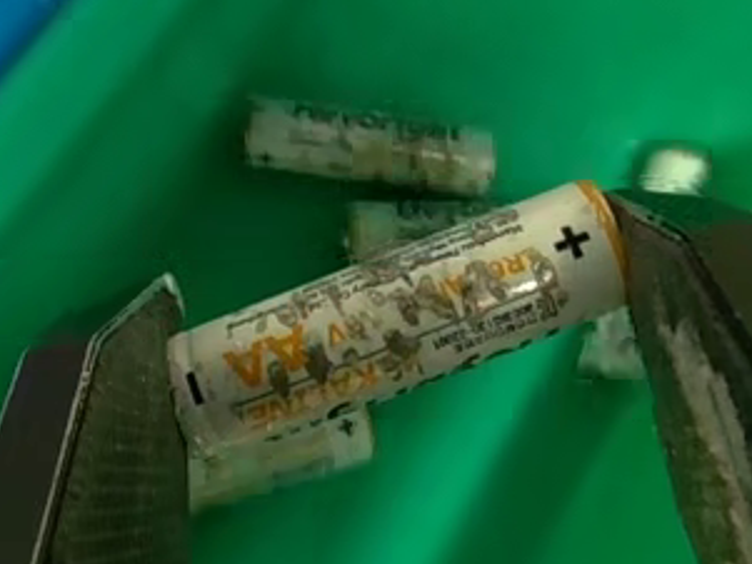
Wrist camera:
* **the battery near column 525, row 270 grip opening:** 14 millimetres
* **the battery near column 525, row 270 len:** 48 millimetres
